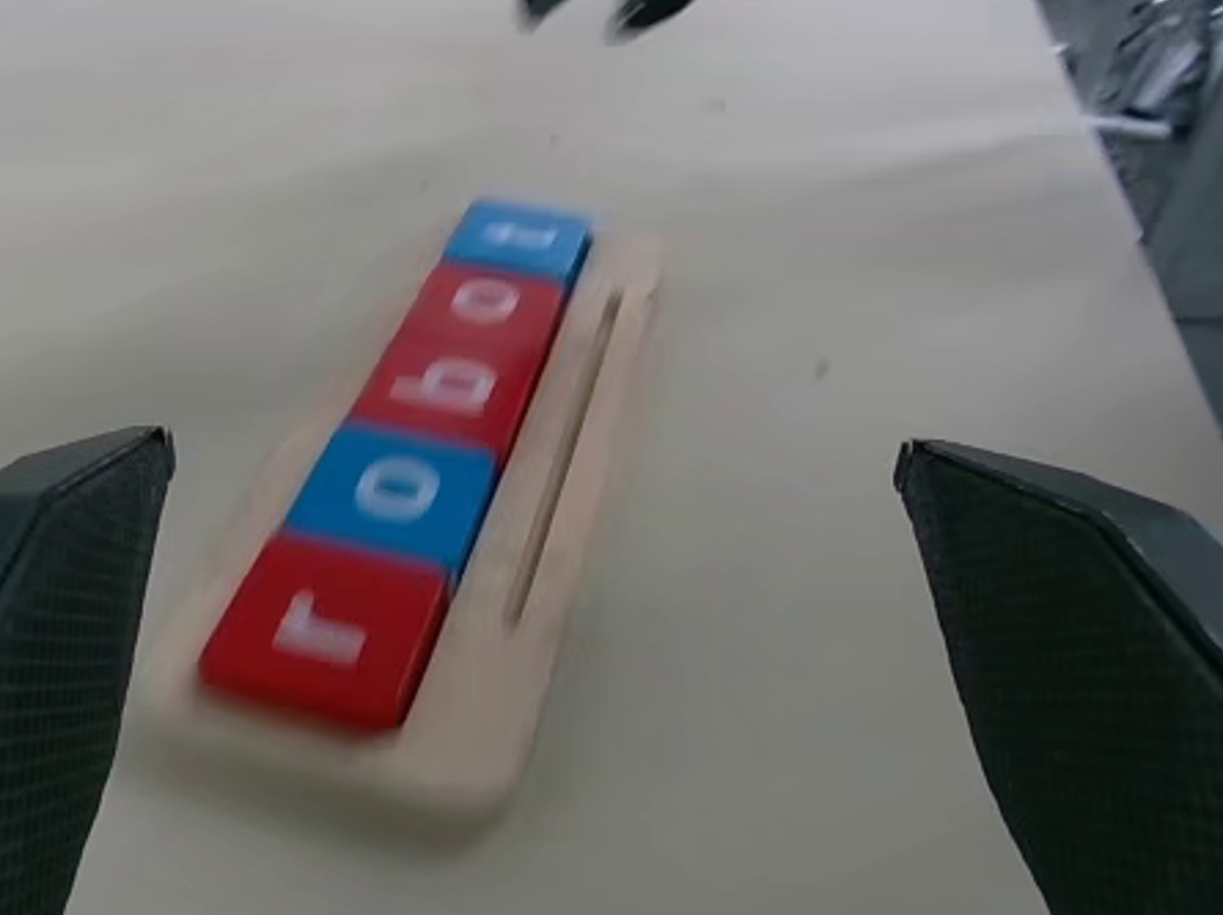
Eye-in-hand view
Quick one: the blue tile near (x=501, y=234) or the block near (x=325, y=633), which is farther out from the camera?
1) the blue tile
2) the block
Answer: 1
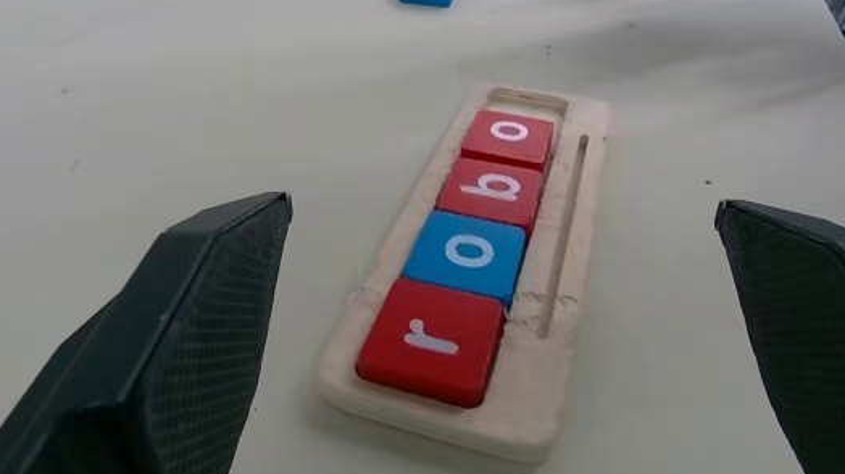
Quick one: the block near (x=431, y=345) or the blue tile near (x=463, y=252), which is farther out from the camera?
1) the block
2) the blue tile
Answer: 2
